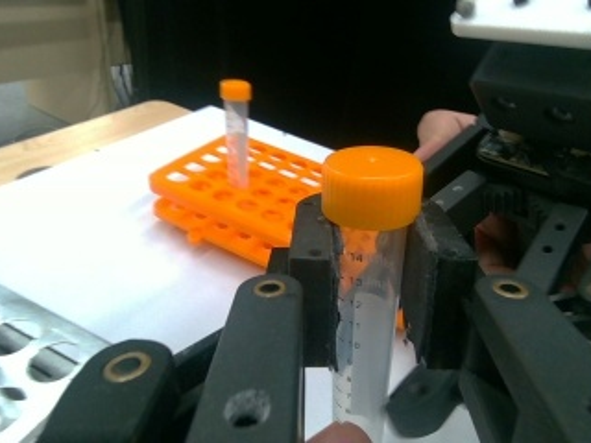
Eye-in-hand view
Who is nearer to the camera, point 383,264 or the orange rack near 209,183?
point 383,264
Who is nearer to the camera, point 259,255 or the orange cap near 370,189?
the orange cap near 370,189
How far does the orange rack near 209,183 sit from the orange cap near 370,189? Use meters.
0.270 m
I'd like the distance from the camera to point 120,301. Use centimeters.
28.6 cm
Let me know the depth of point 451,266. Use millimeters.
74 mm
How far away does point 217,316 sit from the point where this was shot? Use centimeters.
28.7 cm
